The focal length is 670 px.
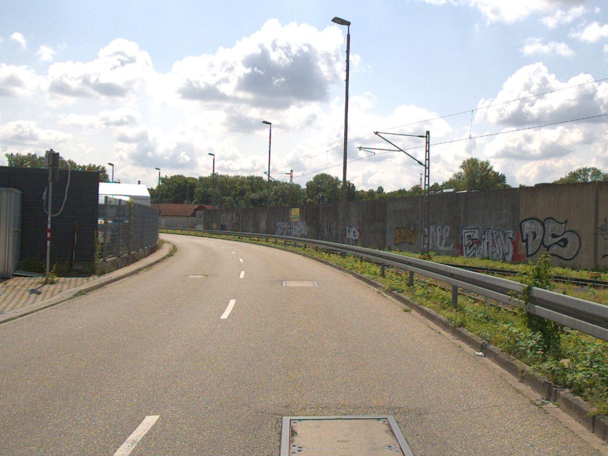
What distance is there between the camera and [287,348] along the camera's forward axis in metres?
8.61

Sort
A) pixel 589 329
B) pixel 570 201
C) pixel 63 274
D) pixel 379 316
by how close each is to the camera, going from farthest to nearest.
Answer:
pixel 570 201
pixel 63 274
pixel 379 316
pixel 589 329

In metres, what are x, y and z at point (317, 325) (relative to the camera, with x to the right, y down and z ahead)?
(0.21, 1.49, 10.75)

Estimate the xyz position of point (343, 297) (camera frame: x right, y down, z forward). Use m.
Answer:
(0.90, 1.49, 15.04)

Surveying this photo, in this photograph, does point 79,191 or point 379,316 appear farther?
point 79,191

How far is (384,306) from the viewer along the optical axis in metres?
13.1

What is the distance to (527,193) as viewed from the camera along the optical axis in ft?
115

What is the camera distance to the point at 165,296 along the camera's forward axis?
15373 millimetres

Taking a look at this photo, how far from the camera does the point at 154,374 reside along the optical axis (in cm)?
715

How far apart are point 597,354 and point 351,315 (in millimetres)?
5299

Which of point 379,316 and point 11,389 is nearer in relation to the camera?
point 11,389

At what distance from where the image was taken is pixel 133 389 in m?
6.53

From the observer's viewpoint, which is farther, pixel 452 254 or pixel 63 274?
pixel 452 254

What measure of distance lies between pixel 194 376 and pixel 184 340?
231 centimetres

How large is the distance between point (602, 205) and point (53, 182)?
77.9ft

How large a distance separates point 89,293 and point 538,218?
82.9 feet

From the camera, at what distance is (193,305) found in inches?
525

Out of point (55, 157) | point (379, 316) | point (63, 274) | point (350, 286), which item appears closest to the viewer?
point (379, 316)

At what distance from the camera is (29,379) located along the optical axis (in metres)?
6.96

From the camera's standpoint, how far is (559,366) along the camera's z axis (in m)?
6.11

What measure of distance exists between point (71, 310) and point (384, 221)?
139 ft

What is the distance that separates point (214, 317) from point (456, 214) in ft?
107

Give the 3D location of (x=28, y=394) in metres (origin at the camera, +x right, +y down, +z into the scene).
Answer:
(-2.56, 1.48, 6.38)
